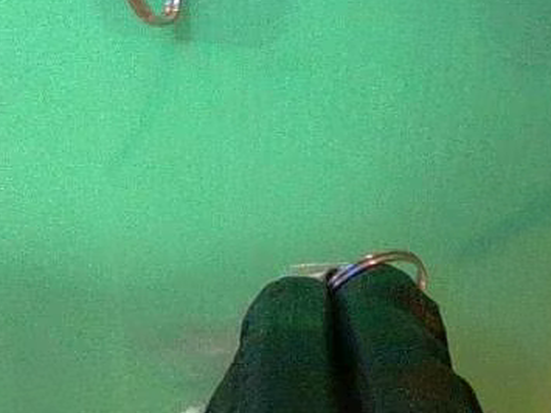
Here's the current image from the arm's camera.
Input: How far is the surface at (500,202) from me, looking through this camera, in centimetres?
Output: around 10.8 centimetres
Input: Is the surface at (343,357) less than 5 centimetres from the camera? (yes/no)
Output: no
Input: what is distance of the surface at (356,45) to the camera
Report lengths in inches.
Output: around 4.5 inches
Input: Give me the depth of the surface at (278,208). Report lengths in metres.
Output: around 0.135 metres
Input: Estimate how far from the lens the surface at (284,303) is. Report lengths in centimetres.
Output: around 8.4 centimetres
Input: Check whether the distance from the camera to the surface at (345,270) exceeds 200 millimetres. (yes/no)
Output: no
